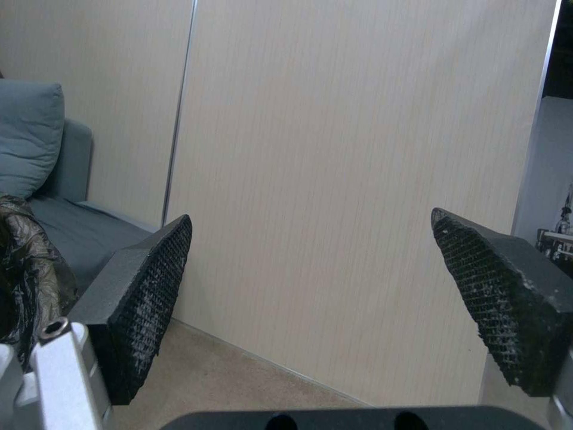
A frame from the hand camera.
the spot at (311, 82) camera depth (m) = 1.11
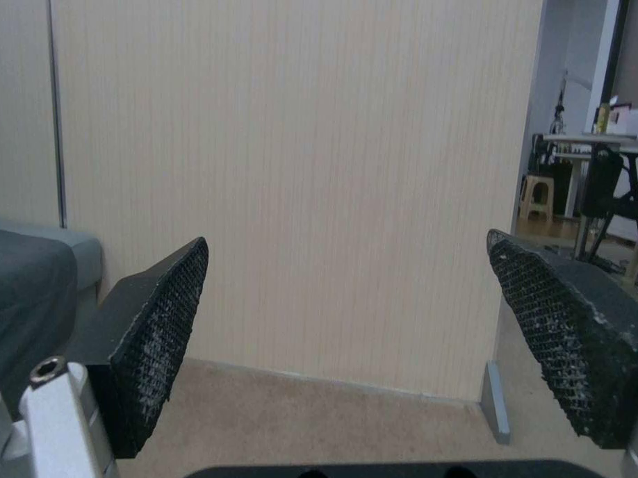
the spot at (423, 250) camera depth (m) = 0.94
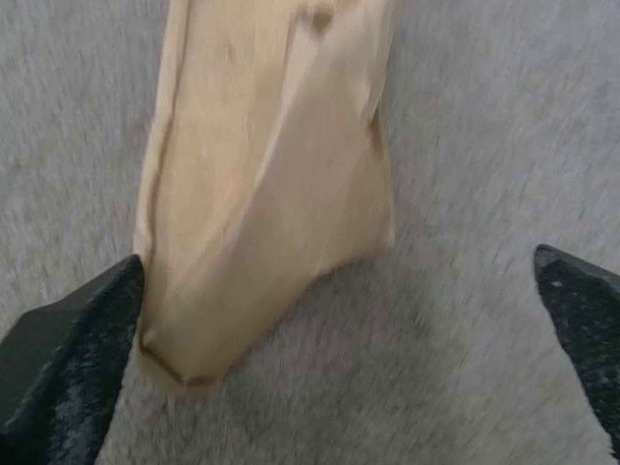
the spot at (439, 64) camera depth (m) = 0.19
